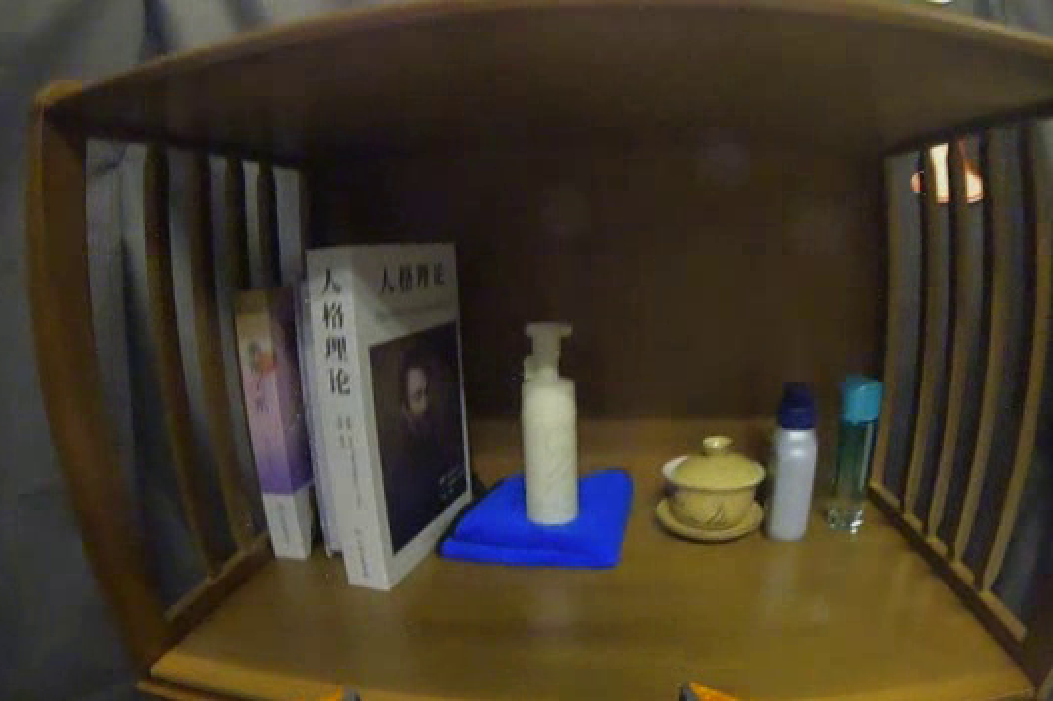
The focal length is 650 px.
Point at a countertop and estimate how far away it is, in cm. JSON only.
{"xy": [596, 638], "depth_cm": 37.3}
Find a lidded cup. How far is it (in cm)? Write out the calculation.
Location: (713, 488)
Edges: (662, 486), (760, 491)
Size in the image = √((760 - 662)² + (491 - 486)²) = 98 px
Real size ≈ 7.6 cm
Depth = focal length · real size / size in the image = 650 · 7.6 / 98 = 50.4 cm
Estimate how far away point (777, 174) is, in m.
0.511
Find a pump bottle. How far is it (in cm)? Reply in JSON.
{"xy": [550, 423], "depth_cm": 50.3}
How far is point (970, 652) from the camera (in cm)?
29.7
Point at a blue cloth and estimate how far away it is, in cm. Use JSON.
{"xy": [582, 542], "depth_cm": 46.6}
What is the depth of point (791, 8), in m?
0.193
